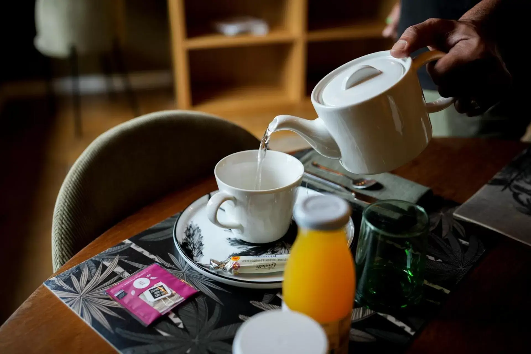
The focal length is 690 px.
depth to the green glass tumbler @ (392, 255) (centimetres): 65.4
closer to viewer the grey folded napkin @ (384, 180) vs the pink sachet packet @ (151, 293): pink sachet packet
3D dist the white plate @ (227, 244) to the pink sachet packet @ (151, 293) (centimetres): 10.2
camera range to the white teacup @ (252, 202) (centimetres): 68.7
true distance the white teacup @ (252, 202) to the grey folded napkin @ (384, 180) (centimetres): 23.1
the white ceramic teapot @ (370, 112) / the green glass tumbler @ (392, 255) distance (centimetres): 13.7
